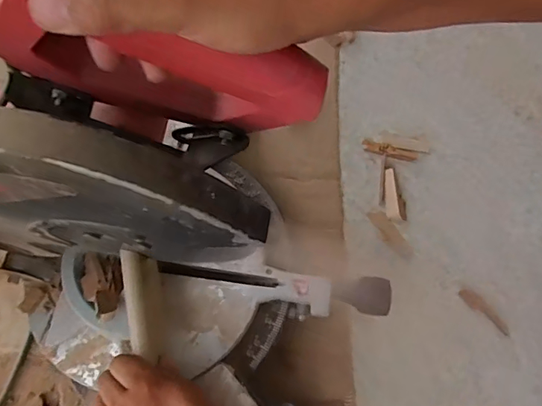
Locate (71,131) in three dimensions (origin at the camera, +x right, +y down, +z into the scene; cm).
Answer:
(-9.6, -3.4, 22.8)

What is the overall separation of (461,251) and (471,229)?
0.03 meters

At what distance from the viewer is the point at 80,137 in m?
0.23

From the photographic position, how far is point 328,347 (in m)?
0.54

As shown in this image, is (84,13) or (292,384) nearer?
(84,13)

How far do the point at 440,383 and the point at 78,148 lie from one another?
1.540 ft

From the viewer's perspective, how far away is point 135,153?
0.24 meters

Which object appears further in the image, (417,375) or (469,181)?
(469,181)

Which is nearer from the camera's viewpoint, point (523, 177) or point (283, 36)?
point (283, 36)

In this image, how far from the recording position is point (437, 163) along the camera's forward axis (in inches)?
24.33

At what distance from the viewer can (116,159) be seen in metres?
0.23

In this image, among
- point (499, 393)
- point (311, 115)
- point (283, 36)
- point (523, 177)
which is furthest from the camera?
point (523, 177)

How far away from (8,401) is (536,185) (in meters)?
0.69

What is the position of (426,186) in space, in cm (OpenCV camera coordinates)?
(19.9, -2.1, 60.7)

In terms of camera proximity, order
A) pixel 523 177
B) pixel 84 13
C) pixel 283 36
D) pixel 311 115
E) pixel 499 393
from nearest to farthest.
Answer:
1. pixel 84 13
2. pixel 283 36
3. pixel 311 115
4. pixel 499 393
5. pixel 523 177

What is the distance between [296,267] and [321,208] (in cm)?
8.4

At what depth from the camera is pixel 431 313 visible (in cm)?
55.3

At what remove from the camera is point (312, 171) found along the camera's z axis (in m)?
0.62

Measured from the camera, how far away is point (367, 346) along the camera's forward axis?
544mm

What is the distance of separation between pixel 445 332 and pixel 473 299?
0.181 ft

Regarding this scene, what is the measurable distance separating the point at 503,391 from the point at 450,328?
0.275 ft

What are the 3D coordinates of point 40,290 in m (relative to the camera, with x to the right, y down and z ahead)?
(-0.243, 0.093, 0.499)

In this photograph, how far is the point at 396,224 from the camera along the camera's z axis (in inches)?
23.27
